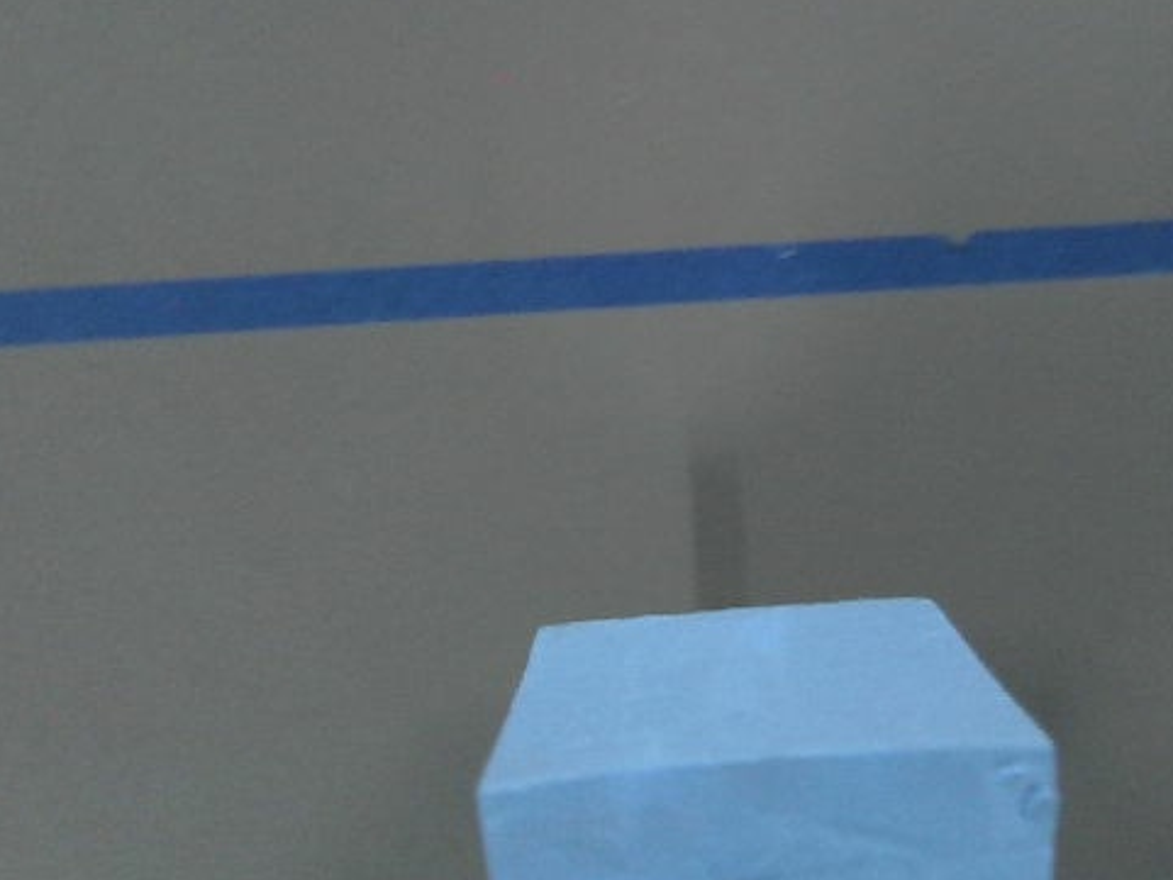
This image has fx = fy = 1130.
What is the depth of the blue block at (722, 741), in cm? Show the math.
Actual size ~ 5.7 cm
Edge pixels: (498, 741), (1047, 741)
Size in the image = 1047 - 498 = 549 px
Distance = focal length * actual size / size in the image = 1130 * 5.7 / 549 = 11.7 cm
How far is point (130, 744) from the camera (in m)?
0.20
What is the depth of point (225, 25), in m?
0.20
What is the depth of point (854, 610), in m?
0.15
